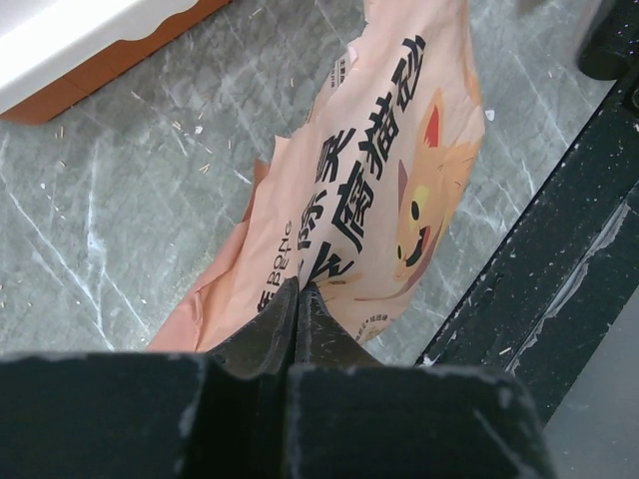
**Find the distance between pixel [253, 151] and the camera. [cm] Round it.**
32 cm

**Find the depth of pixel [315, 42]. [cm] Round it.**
32 cm

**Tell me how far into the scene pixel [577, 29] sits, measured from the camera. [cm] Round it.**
34 cm

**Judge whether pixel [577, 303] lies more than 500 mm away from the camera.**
no

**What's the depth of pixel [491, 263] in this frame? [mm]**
327 mm

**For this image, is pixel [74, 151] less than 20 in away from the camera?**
yes

